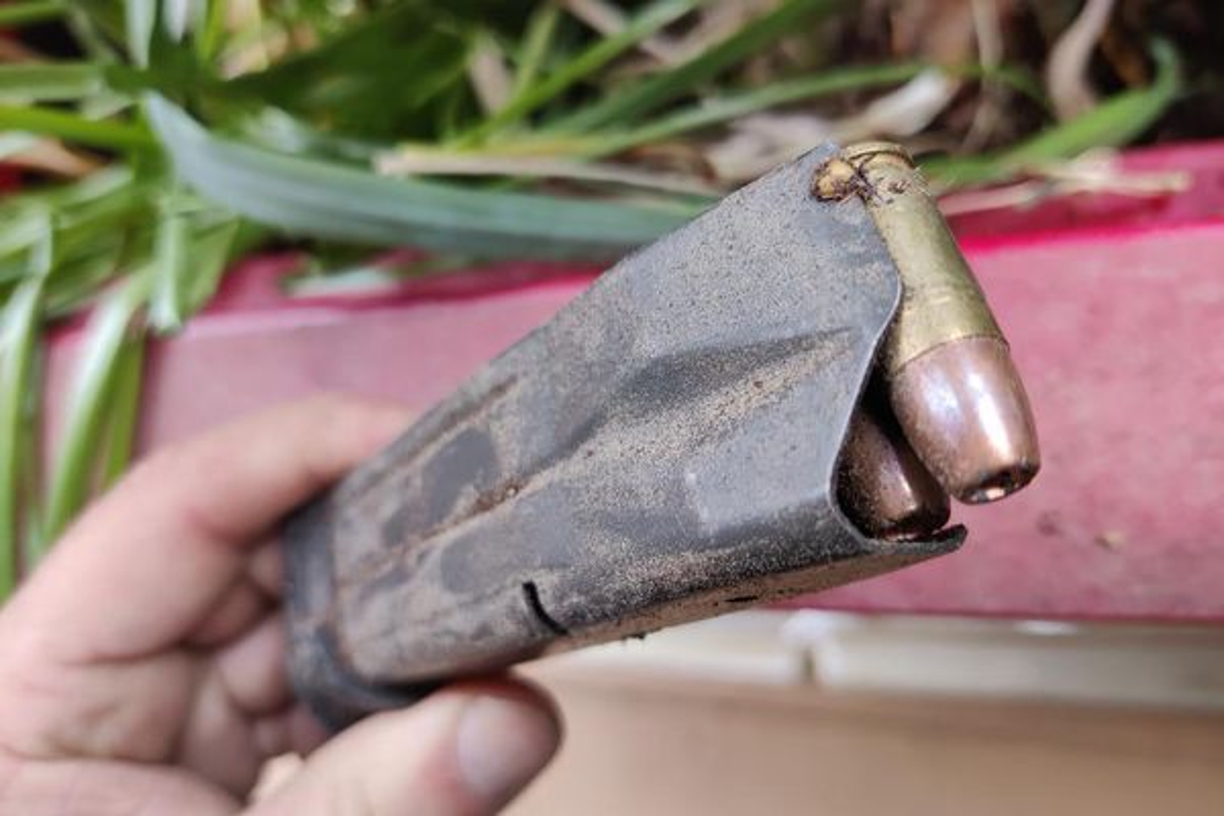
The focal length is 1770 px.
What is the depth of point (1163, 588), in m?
0.181
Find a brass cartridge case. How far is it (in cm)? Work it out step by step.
Location: (941, 335)
Edge pixels: (868, 143), (998, 498)
Apparent size = √((998 − 868)² + (498 − 143)²) = 378 px
True size ≈ 2.8 cm
Distance from the camera = focal length × true size ÷ apparent size = 1770 × 2.8 ÷ 378 = 13.1 cm
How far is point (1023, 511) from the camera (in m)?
0.187
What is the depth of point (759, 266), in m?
0.139
